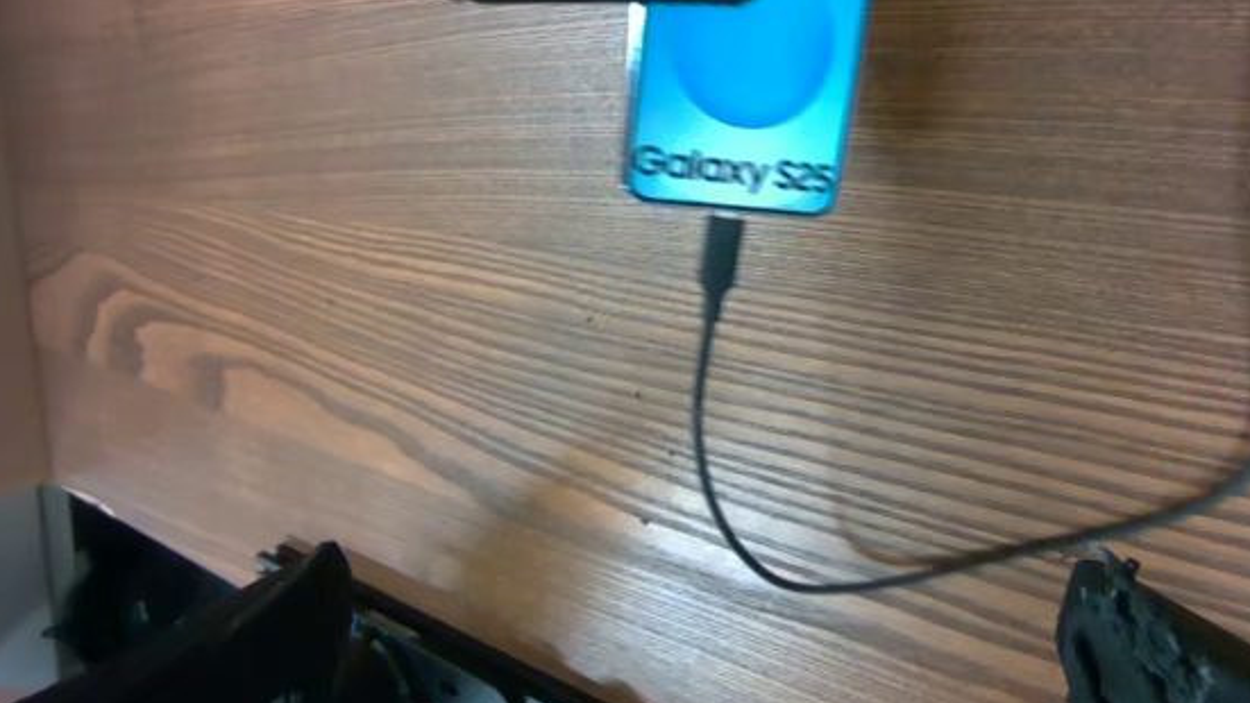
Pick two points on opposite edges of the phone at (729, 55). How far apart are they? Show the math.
Physical size ≈ 6.8 cm
Endpoints: (630, 45), (858, 68)
Apparent size = √((858 − 630)² + (68 − 45)²) = 229 px
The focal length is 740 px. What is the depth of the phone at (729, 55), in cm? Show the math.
Distance = focal length × physical size ÷ apparent size = 740 × 6.8 ÷ 229 = 22.0 cm
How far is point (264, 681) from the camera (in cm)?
7.7
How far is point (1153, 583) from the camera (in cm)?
24.6
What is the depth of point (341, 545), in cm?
48.4
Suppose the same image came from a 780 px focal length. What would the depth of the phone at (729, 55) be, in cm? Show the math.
Distance = focal length × physical size ÷ apparent size = 780 × 6.8 ÷ 229 = 23.2 cm
